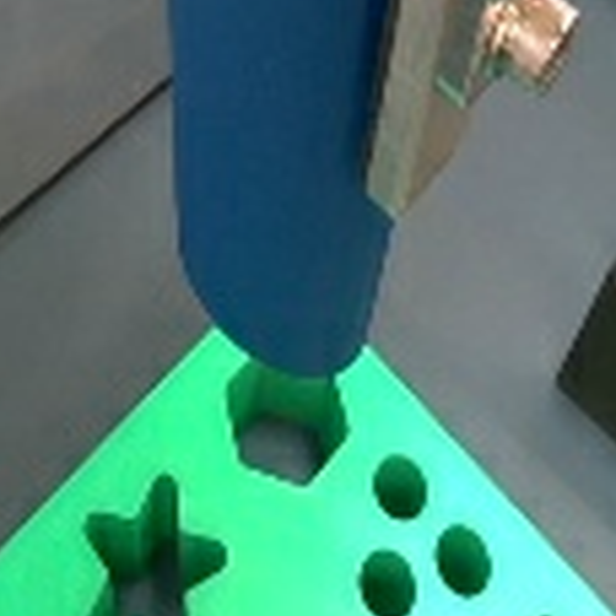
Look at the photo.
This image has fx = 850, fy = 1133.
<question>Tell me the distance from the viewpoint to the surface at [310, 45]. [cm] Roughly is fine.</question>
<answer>14 cm.</answer>
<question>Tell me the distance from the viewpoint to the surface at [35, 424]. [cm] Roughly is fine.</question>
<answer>40 cm.</answer>
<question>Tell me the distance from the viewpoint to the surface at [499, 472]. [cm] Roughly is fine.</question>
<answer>42 cm.</answer>
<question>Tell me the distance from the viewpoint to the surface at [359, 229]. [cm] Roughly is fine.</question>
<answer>17 cm.</answer>
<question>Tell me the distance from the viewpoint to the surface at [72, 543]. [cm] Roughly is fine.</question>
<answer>33 cm.</answer>
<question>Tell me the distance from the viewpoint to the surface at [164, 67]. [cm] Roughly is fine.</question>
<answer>50 cm.</answer>
